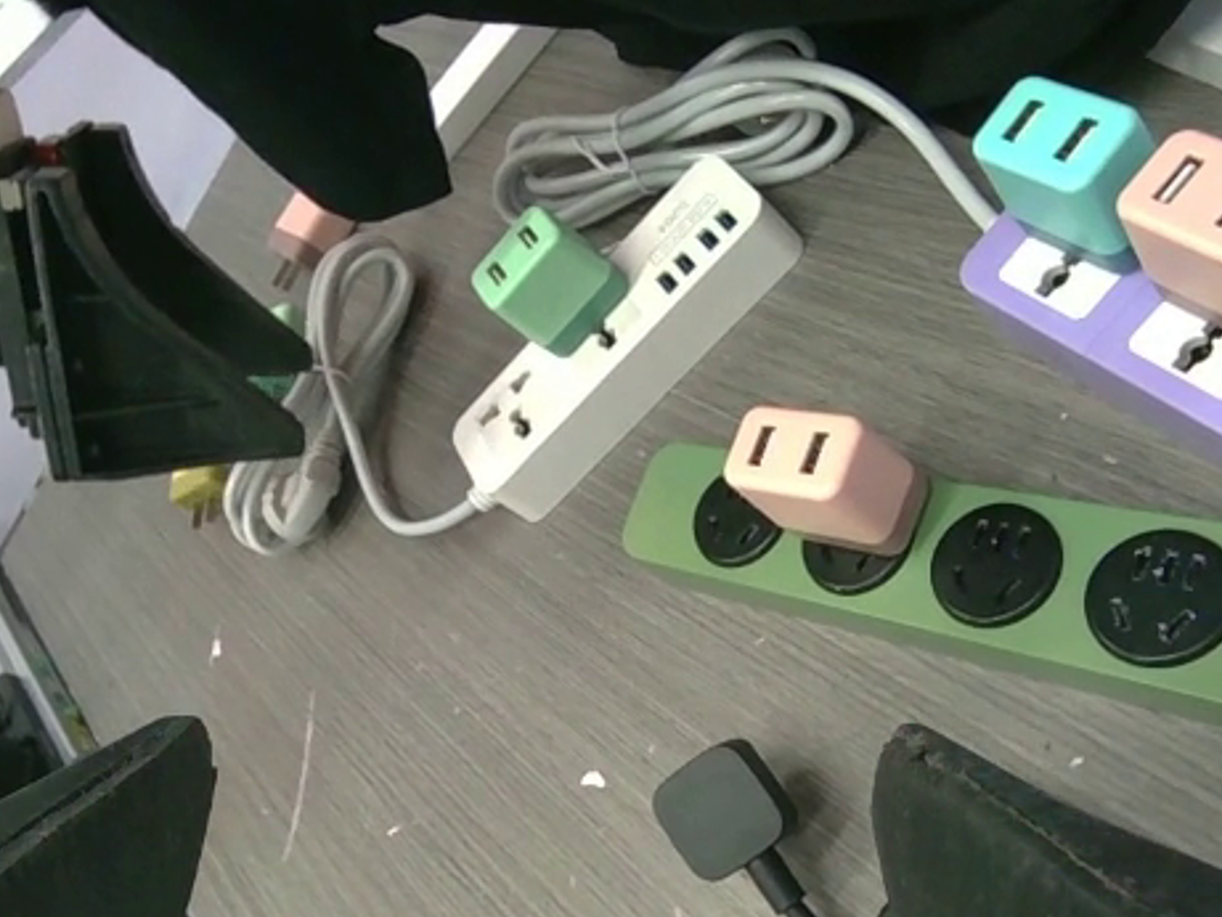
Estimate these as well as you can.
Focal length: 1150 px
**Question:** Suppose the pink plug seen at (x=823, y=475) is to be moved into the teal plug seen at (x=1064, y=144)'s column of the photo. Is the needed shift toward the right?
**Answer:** Yes.

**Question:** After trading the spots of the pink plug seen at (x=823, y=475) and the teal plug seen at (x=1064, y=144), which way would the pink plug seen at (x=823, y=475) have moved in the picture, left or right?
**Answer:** Right.

